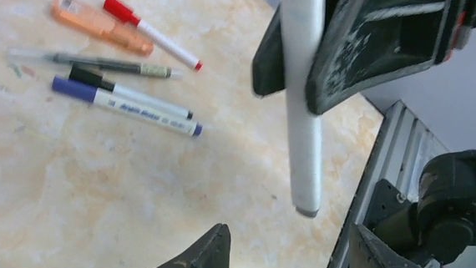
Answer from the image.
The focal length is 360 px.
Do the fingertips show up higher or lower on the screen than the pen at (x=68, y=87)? Lower.
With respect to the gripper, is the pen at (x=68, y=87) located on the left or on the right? Left.
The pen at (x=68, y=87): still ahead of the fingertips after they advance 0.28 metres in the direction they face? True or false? False.
